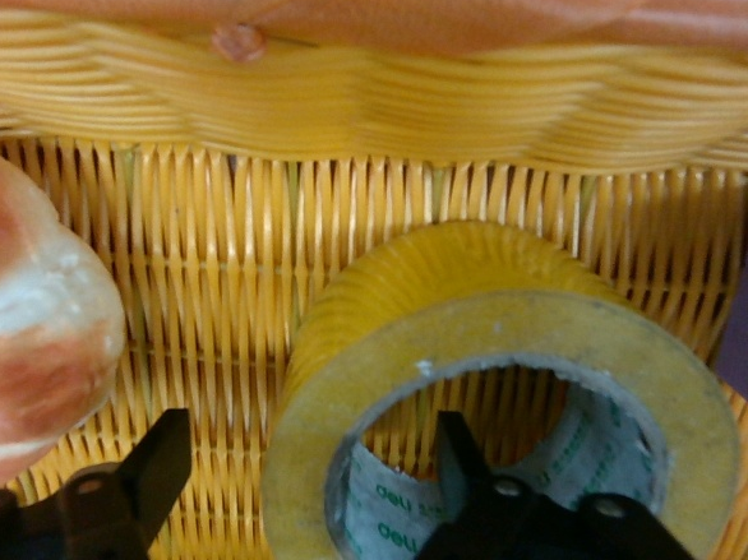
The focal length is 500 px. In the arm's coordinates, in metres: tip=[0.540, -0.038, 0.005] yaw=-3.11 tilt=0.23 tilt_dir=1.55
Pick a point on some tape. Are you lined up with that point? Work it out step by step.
Tape: at (455, 299)
Going straight down, the gripper lands at: (313, 433)
Error right in the picture ≈ 0.035 m
Error up in the picture ≈ 0.070 m
Picture right, in the arm's axes = (cos(yaw), sin(yaw)) = (cos(-3.11), sin(-3.11)) = (-1.000, -0.032)
Picture up, in the arm's axes = (-sin(yaw), cos(yaw)) = (0.032, -1.000)
Move = error right × picture right + error up × picture up = 0.035 × (-1.000, -0.032) + 0.070 × (0.032, -1.000) = (-0.033, -0.071) m
New position = tip + move = (0.540, -0.038) + (-0.033, -0.071) = (0.507, -0.109) m
Length of the move = √((-0.033)² + (-0.071)²) = 0.078 m
Lined up (within 0.02 m)? 0.078 ≥ 0.02, so no
